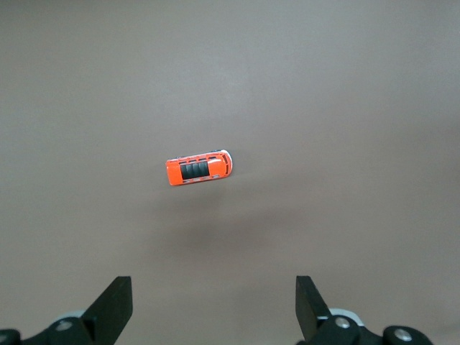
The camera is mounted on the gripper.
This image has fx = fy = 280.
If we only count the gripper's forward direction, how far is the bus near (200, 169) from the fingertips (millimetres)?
The bus near (200, 169): 344 mm.
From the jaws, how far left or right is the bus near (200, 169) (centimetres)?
Best guess: 4.8 cm to the left.
